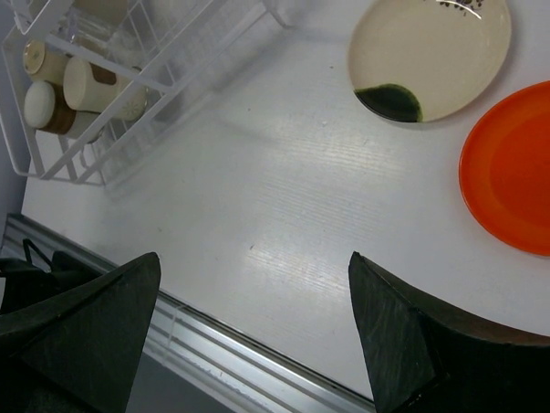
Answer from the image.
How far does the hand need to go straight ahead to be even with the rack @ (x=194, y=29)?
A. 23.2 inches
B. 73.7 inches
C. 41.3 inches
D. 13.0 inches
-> D. 13.0 inches
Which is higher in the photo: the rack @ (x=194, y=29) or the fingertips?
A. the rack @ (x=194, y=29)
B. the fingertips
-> A. the rack @ (x=194, y=29)
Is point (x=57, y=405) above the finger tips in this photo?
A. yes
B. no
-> B. no
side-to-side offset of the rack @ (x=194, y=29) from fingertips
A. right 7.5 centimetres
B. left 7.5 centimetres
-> B. left 7.5 centimetres
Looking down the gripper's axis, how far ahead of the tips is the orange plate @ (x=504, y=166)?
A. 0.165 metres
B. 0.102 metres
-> A. 0.165 metres
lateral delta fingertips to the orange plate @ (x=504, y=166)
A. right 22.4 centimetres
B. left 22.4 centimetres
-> A. right 22.4 centimetres
